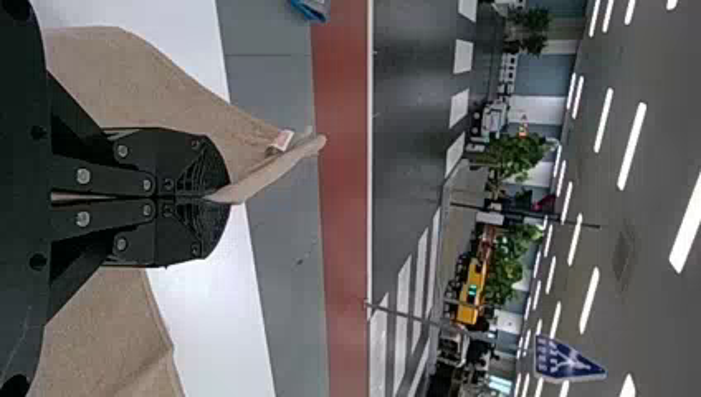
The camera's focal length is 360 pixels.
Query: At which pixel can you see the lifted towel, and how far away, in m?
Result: x=181, y=91, 0.4 m
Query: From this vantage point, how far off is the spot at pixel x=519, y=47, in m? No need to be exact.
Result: 11.9 m
